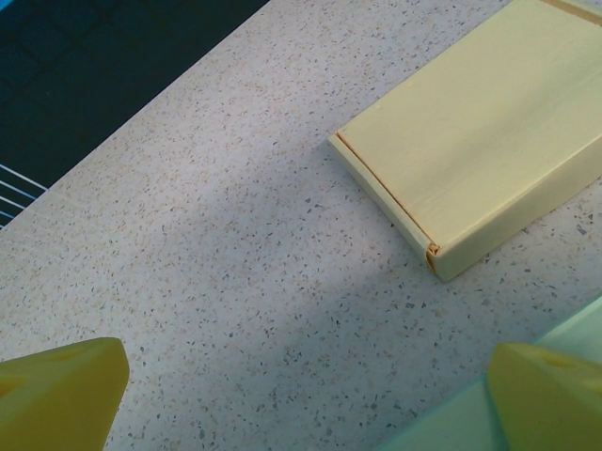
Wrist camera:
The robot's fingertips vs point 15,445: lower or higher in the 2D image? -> Higher
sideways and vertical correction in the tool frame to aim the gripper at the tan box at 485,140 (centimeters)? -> Right by 9.3 centimeters, up by 2.6 centimeters
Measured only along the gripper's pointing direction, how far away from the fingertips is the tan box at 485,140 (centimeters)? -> Approx. 12.5 centimeters
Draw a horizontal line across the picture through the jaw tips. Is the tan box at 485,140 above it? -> Yes
